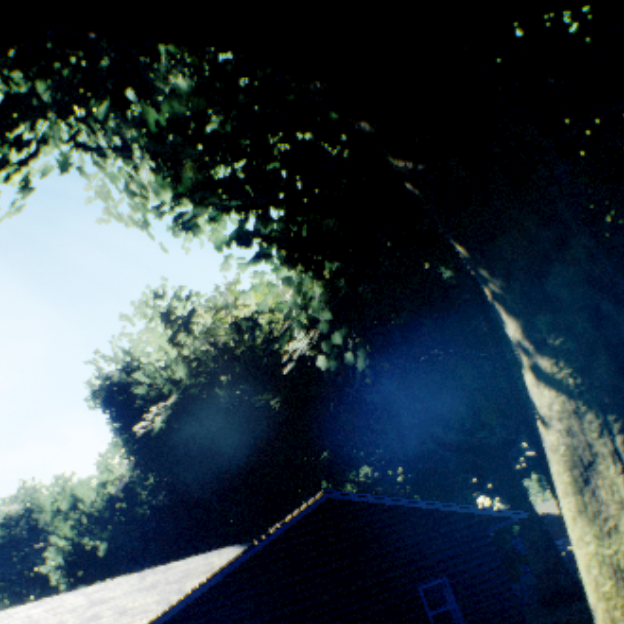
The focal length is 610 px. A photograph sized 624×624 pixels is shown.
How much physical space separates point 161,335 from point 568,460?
979 inches

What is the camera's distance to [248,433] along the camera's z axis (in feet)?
106

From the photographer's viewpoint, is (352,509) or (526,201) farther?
(352,509)

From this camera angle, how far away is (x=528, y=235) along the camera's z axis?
10014 millimetres

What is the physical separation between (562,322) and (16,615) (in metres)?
15.7

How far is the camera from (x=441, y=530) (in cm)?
1710

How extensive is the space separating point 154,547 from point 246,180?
25382mm

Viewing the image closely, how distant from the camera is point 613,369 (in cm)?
871

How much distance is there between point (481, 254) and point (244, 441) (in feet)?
74.9

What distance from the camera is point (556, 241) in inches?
390

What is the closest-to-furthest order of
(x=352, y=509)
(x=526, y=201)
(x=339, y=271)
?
(x=526, y=201) → (x=352, y=509) → (x=339, y=271)

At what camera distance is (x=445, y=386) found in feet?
86.9

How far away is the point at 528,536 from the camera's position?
30965 millimetres

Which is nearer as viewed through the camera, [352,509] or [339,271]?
[352,509]

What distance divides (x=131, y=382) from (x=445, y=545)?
25.9 metres

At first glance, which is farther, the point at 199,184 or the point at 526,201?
the point at 199,184

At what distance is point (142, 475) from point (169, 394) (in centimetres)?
438

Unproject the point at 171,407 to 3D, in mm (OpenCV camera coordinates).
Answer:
(-6781, 4752, 28512)

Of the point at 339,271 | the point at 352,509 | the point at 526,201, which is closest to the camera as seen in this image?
the point at 526,201

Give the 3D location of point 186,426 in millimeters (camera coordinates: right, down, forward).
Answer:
(-5792, 5403, 27144)

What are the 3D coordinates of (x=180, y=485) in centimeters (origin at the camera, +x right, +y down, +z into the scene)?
(-669, 890, 2947)

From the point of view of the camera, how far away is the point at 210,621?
1336cm

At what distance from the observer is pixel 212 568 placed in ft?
56.0
